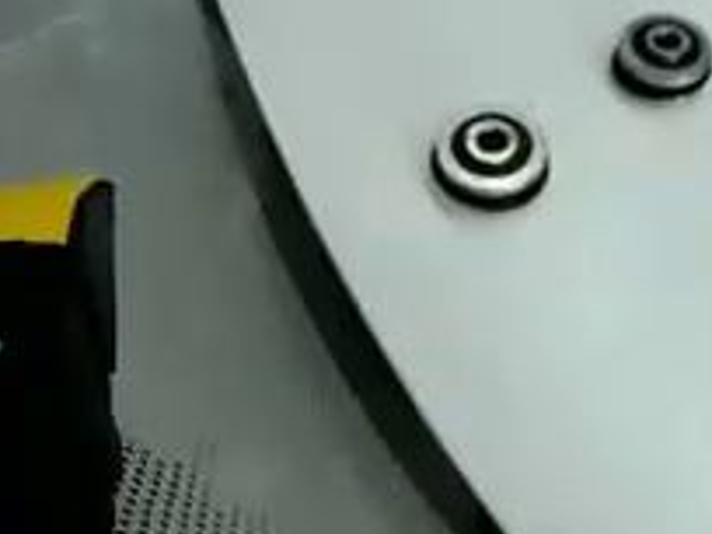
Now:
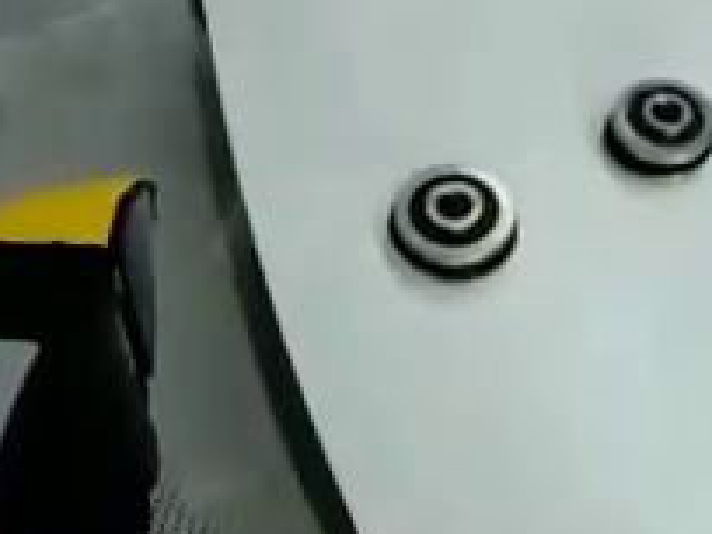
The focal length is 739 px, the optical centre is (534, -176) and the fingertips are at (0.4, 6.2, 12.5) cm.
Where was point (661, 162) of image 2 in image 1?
[666, 85]
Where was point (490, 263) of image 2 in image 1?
[528, 193]
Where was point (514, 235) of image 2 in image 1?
[547, 165]
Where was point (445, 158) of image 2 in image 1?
[476, 100]
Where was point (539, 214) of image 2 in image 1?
[565, 143]
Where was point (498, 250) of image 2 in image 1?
[534, 180]
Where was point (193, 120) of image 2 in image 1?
[207, 98]
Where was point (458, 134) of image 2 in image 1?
[475, 75]
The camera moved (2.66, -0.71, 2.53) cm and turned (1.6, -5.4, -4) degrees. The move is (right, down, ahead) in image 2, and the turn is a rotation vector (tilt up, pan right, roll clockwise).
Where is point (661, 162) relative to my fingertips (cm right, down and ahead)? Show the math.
In image 1: (666, 85)
Lens distortion: significant, but it mostly cancels in the depth
With the camera's turn undone = (666, 85) rotated by (-1.6, 5.4, 4) degrees = (721, 125)
Shift in x = 721 - 661 = 60 px
Pixels from centre = 721 - 534 = 187 px
Depth = (focal length × move right - pixels from centre × move ahead) / shift = (739 × 2.66 - 187 × 2.53) / 60 = (1965.74 - 473.11) / 60 = 1492.63 / 60 = 24.9 cm
Right of the camera ≈ 4.7 cm
Down from the camera ≈ 12.4 cm
From the fingertips = (right, down, depth) - fingertips = (4.7, 12.4, 24.9) - (0.4, 6.2, 12.5) = (4.3, 6.2, 12.4) cm
Is that point where the fingertips would close? no
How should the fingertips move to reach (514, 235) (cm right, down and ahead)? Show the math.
In image 1: (547, 165)
Lens distortion: significant, but it mostly cancels in the depth
With the camera's turn undone = (547, 165) rotated by (-1.6, 5.4, 4) degrees = (593, 195)
Shift in x = 593 - 514 = 79 px
Pixels from centre = 593 - 534 = 59 px
Depth = (focal length × move right - pixels from centre × move ahead) / shift = (739 × 2.66 - 59 × 2.53) / 79 = (1965.74 - 149.27) / 79 = 1816.47 / 79 = 23.0 cm
Right of the camera ≈ -0.7 cm
Down from the camera ≈ 14.4 cm
From the fingertips = (right, down, depth) - fingertips = (-0.7, 14.4, 23.0) - (0.4, 6.2, 12.5) = (-1.1, 8.2, 10.5) cm
Is that point where the fingertips would close? no
